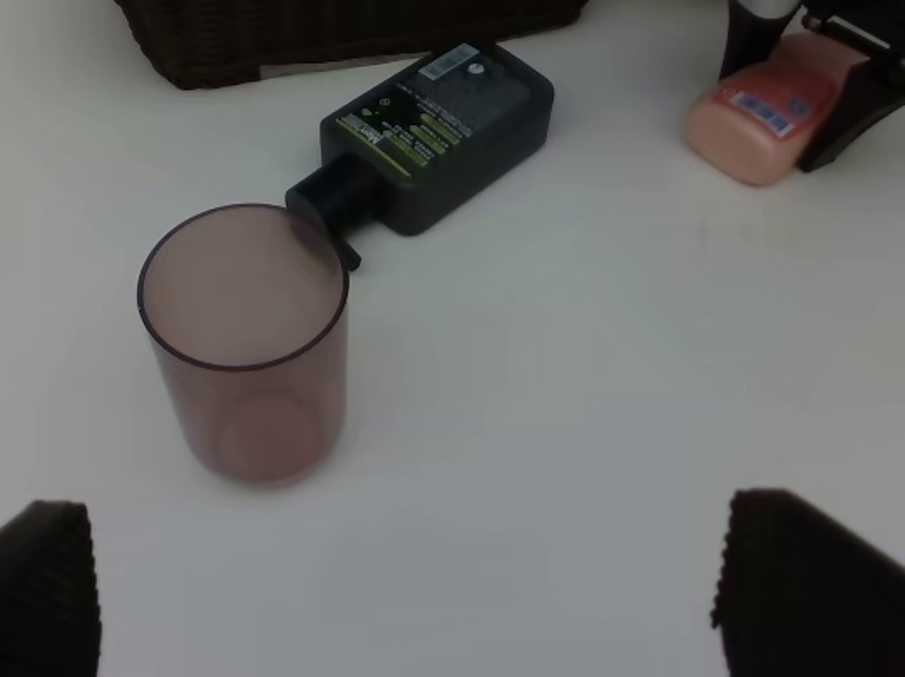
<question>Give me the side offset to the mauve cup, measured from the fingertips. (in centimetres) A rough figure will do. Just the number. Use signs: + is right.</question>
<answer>-5</answer>
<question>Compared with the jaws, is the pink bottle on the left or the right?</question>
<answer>right</answer>
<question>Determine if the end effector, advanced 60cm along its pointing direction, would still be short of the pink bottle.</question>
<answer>No.</answer>
